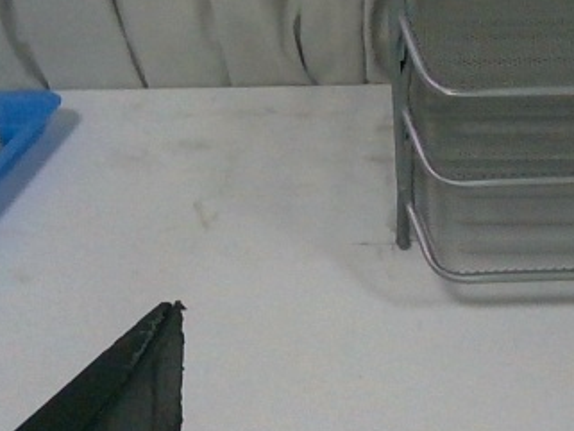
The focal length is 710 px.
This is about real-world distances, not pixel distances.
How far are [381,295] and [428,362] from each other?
0.066 metres

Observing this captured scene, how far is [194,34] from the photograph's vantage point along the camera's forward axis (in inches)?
28.95

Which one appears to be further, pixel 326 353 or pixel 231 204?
pixel 231 204

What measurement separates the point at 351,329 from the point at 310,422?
0.244 feet

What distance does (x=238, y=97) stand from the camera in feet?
2.471

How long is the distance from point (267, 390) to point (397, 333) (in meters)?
0.089

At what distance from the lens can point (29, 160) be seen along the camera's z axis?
0.694 metres

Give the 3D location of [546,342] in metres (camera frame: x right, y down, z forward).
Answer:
(0.161, 0.079, 0.434)

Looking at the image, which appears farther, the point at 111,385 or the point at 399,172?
the point at 399,172

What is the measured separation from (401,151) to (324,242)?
0.124m

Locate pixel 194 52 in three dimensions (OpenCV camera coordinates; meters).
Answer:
(-0.096, -0.170, 0.751)

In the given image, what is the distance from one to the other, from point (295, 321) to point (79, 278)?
16.9cm

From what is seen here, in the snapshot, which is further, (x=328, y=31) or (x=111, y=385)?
(x=328, y=31)

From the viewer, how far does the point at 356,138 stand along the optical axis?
0.660 m

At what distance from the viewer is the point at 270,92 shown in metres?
0.757

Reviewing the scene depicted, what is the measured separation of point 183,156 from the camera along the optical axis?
0.670 m

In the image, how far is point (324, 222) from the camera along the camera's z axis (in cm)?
56.5

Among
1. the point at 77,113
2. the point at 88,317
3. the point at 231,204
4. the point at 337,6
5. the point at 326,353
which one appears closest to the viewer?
the point at 326,353

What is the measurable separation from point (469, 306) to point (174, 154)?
0.326 meters

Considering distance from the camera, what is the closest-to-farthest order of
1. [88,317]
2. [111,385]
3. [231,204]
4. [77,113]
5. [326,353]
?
[111,385] < [326,353] < [88,317] < [231,204] < [77,113]

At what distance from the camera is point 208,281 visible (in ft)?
1.722

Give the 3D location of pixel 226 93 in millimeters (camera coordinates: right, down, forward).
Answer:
(-64, -130, 764)

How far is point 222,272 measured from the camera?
53.0 centimetres
